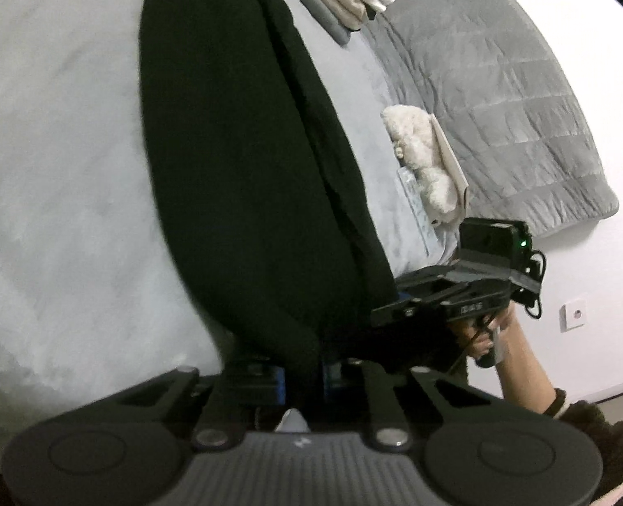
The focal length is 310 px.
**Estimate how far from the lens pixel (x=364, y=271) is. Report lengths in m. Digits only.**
0.235

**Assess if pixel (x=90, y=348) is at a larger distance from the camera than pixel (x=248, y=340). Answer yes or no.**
no

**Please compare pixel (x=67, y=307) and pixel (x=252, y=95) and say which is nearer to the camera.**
pixel (x=67, y=307)

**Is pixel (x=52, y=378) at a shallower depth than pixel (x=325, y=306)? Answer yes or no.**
yes

